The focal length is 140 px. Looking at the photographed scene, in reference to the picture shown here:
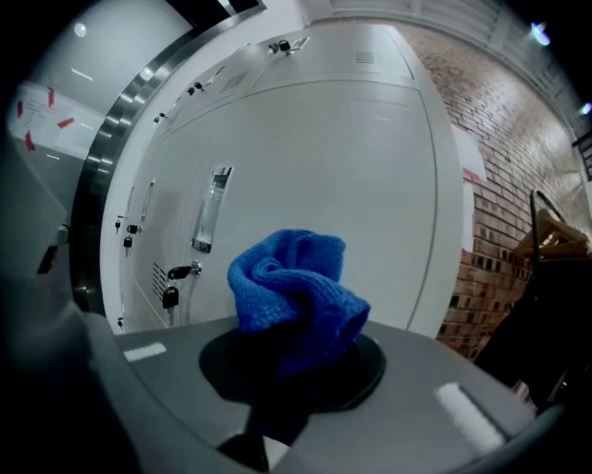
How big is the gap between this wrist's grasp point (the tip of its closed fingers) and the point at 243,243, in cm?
6.9

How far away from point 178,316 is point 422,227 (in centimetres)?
31.2

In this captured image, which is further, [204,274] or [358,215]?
[204,274]

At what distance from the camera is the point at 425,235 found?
0.08m

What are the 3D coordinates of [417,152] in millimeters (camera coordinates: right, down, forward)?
(105, -74, 89)

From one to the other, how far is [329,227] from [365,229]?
27 mm

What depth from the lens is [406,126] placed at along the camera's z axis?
9.2cm

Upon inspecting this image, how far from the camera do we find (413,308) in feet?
0.26

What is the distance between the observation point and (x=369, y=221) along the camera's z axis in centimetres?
9.8

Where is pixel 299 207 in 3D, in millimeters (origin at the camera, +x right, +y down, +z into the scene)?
(2, -24, 116)

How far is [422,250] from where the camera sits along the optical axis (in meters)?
0.08

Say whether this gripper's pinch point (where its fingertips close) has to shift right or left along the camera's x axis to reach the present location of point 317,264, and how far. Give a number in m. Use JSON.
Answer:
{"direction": "right", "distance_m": 0.021}

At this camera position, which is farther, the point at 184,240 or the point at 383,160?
the point at 184,240

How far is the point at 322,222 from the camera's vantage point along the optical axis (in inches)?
4.29

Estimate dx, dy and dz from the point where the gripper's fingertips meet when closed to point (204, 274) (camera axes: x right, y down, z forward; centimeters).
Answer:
(-10.1, -0.8, 3.7)

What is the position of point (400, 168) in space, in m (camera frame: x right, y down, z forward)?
(0.085, -0.056, 0.093)

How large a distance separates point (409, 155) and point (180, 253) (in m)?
0.29

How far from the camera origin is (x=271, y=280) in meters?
0.07

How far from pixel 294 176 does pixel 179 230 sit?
184 millimetres

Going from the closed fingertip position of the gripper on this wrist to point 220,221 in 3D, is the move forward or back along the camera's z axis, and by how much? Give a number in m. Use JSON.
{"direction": "forward", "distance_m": 0.037}

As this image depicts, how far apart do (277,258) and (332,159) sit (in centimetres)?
9.5

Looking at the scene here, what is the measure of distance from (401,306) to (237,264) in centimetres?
11.9

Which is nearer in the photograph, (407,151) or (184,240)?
(407,151)

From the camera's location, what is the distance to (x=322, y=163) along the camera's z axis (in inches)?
4.50

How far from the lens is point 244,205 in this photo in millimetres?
135
